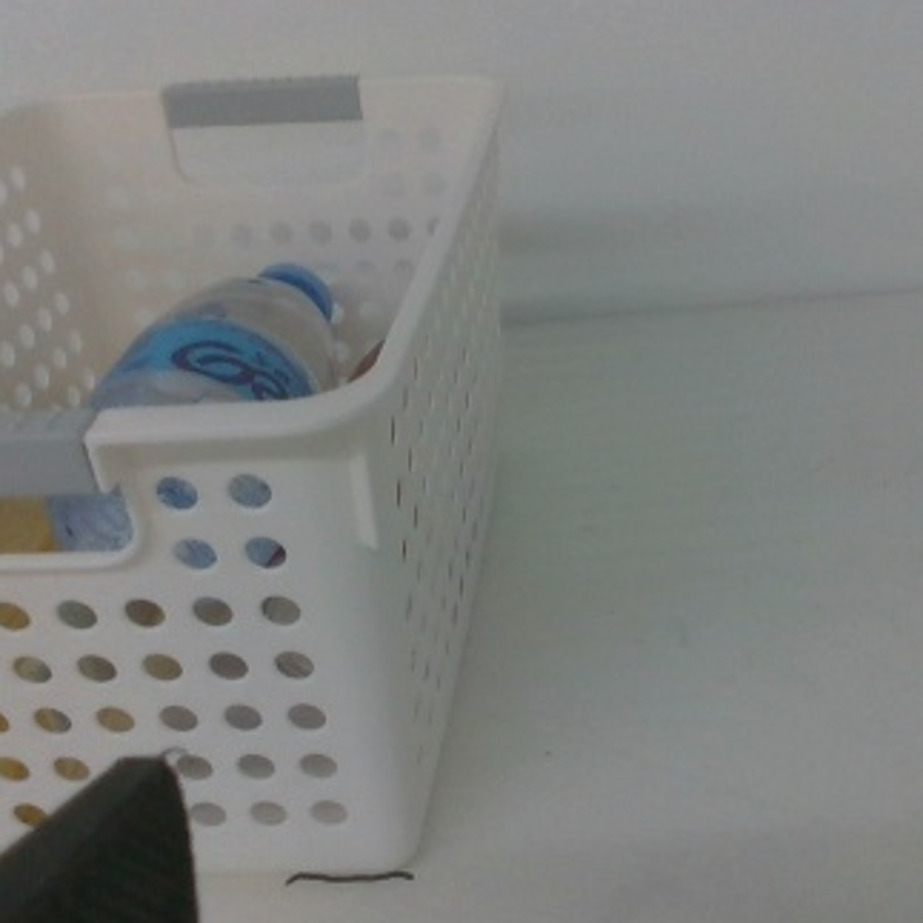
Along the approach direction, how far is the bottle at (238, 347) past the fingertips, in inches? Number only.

10.3

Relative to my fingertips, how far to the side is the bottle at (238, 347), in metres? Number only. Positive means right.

-0.091

